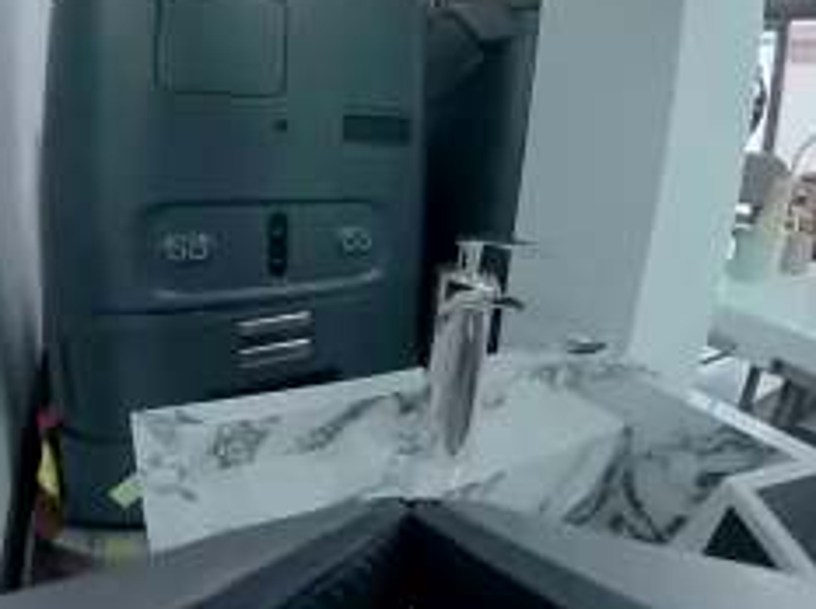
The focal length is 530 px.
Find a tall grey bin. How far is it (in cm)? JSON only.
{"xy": [236, 134], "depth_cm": 61.6}
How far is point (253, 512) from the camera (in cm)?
31.4
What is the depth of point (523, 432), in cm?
44.4
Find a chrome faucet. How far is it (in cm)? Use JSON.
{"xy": [453, 358], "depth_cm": 37.7}
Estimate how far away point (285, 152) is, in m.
0.655
